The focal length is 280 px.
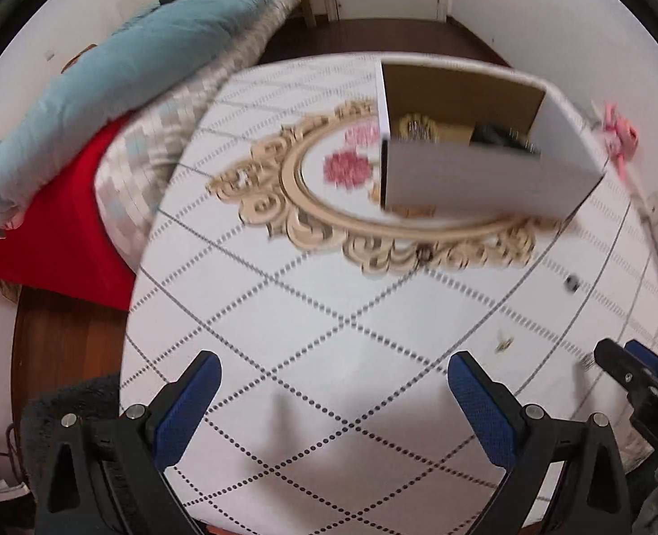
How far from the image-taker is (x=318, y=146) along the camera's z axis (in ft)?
0.810

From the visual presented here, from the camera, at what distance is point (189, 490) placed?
0.137 m

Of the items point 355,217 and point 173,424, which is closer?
point 173,424

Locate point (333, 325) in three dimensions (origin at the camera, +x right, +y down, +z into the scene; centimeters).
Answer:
(0.3, 3.8, 17.8)

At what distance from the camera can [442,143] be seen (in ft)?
0.460

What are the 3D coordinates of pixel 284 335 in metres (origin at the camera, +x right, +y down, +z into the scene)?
(-0.030, 0.046, 0.179)

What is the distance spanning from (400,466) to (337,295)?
0.401ft

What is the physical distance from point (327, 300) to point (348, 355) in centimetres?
4.0

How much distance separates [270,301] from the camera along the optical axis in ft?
0.625

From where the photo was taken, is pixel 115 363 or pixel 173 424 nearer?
pixel 173 424

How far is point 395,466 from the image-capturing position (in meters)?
0.135

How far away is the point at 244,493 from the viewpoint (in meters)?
0.136

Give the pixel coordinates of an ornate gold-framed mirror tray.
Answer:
(313, 219)

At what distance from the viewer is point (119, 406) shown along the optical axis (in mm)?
172

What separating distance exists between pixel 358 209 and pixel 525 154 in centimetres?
13.1

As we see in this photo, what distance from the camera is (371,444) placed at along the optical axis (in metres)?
0.144

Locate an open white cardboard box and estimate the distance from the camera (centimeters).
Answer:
[474, 183], 16.6 centimeters

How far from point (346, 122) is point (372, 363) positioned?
0.230 meters
